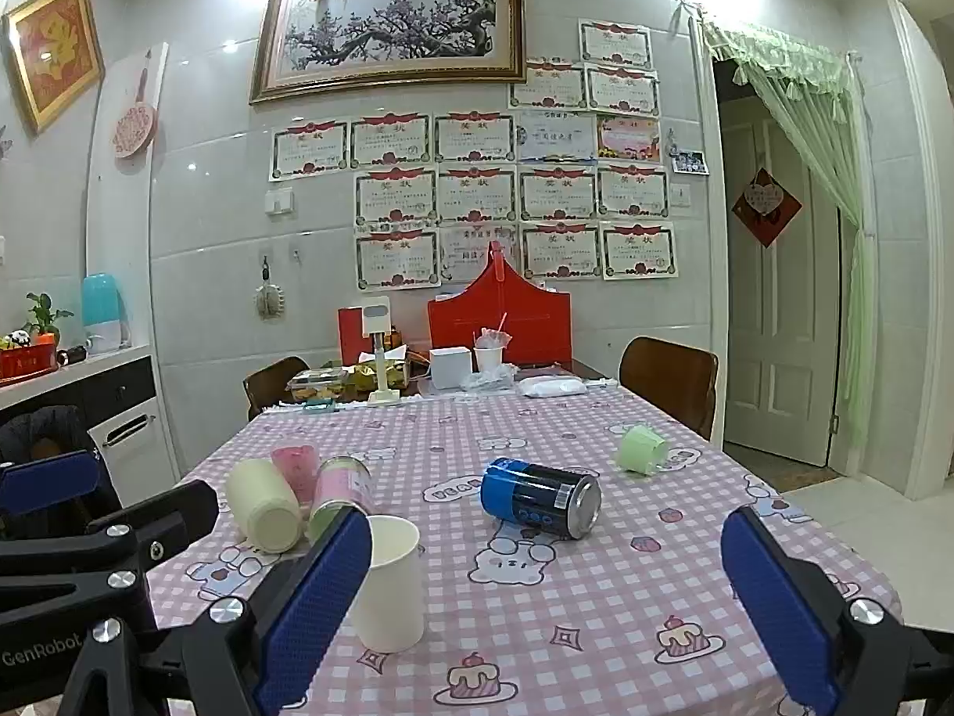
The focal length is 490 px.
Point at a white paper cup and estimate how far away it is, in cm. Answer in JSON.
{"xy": [388, 609], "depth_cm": 29.0}
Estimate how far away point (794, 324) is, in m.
2.275
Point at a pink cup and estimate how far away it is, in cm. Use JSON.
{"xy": [296, 462], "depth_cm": 52.9}
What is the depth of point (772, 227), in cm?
227.0
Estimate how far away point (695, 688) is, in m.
0.259
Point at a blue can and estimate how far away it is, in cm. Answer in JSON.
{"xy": [553, 500], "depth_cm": 45.2}
